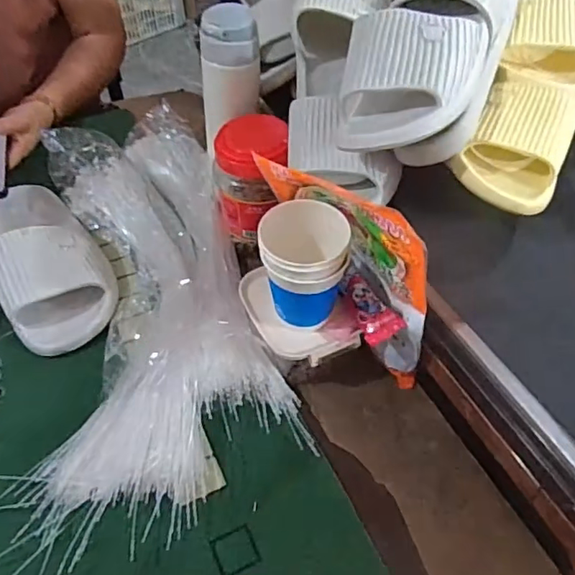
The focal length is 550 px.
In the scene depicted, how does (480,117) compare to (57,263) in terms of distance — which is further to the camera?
(57,263)

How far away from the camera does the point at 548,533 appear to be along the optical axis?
16.32 inches

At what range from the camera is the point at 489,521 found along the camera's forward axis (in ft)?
1.427

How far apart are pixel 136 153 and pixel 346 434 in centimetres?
44.5

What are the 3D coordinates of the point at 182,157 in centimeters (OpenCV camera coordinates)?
(-13.2, -16.8, 71.7)

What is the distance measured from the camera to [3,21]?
858 mm

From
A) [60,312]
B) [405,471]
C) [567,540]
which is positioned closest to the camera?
[567,540]

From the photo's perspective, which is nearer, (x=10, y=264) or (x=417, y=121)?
(x=417, y=121)

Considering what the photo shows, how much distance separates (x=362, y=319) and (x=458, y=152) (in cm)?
17.7

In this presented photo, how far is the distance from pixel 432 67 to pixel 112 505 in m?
0.435

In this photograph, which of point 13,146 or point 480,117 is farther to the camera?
point 13,146

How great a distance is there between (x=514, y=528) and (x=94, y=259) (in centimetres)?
49.0

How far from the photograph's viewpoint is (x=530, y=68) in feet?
1.756

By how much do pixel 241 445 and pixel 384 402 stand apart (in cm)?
13.8

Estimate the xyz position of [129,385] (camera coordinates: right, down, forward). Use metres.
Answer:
(-0.134, 0.084, 0.487)

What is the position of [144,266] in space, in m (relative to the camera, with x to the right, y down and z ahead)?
(-0.150, -0.023, 0.601)

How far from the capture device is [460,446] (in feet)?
1.586

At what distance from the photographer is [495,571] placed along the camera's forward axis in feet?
1.343

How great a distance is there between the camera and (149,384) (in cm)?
48.1

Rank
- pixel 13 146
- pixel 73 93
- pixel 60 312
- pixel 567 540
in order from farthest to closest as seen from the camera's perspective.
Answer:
pixel 73 93 → pixel 13 146 → pixel 60 312 → pixel 567 540

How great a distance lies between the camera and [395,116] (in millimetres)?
469

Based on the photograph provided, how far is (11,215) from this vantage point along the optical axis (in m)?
0.678

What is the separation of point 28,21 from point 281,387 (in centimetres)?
73.6
